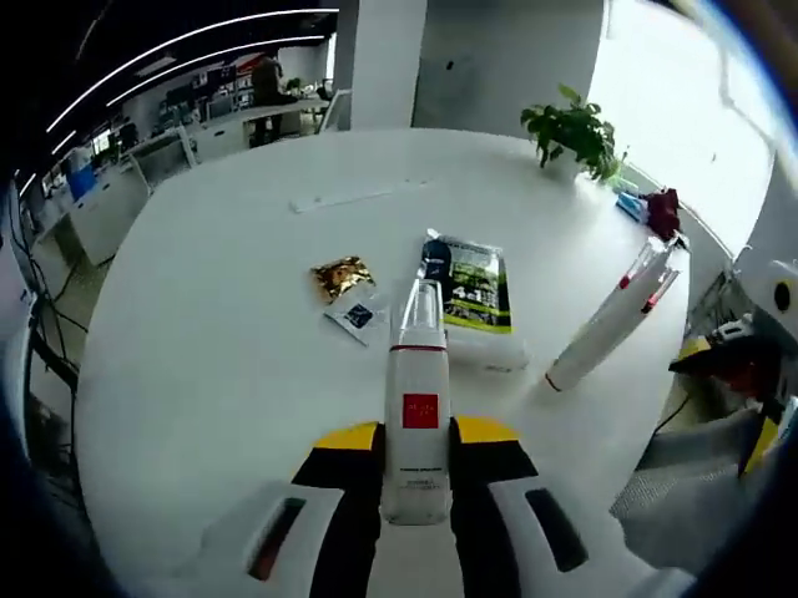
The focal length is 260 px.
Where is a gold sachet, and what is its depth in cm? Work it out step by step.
Location: (338, 277)
Edges: (318, 287), (365, 265)
Apparent size = √((365 - 318)² + (287 - 265)²) = 52 px
Real size ≈ 6.4 cm
Distance from the camera = focal length · real size / apparent size = 260 · 6.4 / 52 = 32.0 cm
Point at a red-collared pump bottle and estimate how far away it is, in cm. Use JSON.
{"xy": [624, 312], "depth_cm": 12.1}
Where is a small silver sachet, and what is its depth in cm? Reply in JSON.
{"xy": [357, 314], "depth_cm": 27.1}
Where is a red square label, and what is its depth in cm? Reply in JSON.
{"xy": [418, 424], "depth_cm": 9.6}
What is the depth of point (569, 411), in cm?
21.1
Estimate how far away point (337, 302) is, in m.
0.281
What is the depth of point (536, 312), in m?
0.301
